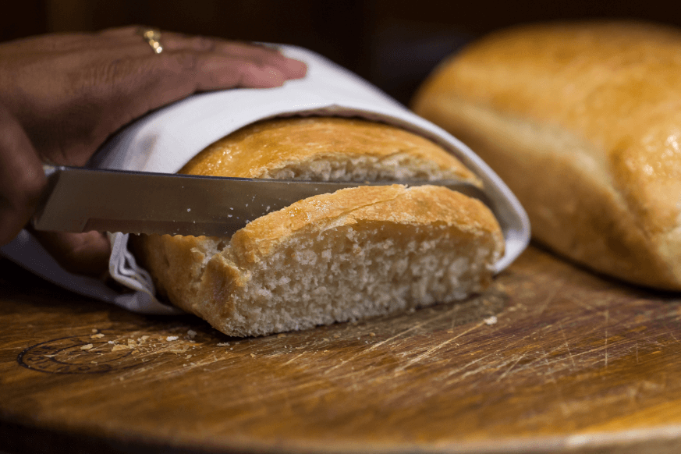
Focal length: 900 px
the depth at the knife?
301 millimeters.
